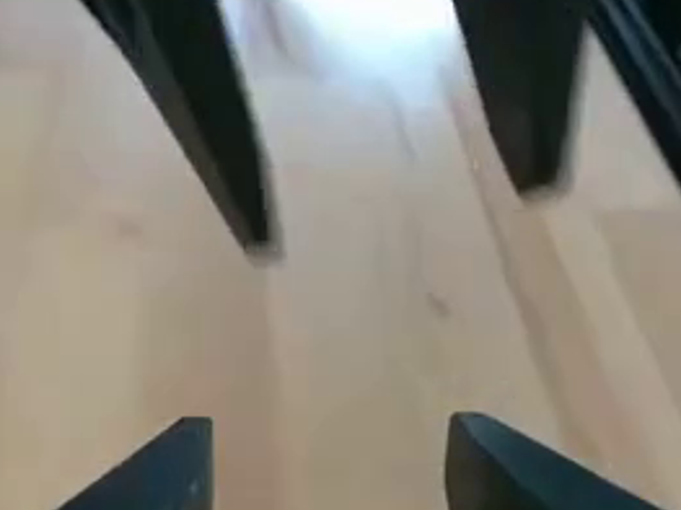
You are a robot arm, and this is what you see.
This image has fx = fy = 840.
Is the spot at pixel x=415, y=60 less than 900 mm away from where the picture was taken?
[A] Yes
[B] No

A

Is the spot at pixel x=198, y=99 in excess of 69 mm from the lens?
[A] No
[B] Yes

B

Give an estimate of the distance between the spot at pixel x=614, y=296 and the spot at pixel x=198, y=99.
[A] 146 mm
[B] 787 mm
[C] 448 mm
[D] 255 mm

D

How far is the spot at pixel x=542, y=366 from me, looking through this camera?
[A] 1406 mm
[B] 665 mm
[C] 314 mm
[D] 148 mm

C

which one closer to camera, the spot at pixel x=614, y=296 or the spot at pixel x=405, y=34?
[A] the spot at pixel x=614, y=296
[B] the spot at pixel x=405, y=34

A

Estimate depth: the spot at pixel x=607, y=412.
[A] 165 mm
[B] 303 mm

B

